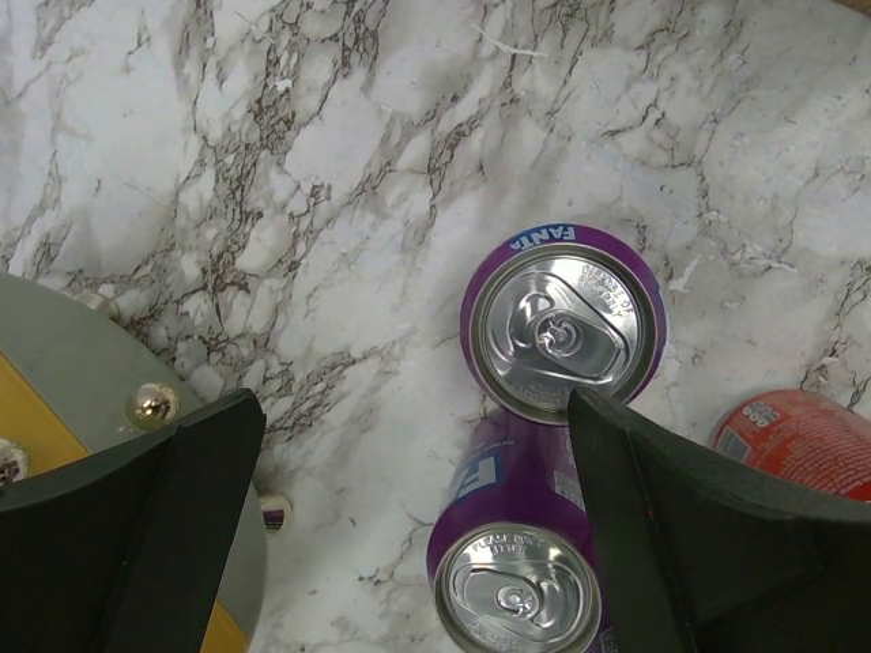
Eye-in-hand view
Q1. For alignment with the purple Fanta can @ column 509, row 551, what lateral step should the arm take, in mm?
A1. My estimate is 29 mm to the right.

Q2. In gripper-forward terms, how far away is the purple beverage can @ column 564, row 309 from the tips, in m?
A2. 0.023 m along the approach axis.

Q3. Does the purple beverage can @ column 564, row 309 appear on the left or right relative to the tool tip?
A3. For the purple beverage can @ column 564, row 309, it's right.

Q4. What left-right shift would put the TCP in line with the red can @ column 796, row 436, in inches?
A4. Roughly 5.6 in to the right.

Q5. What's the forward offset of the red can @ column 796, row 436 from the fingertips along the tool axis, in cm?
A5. Estimated 1.6 cm.

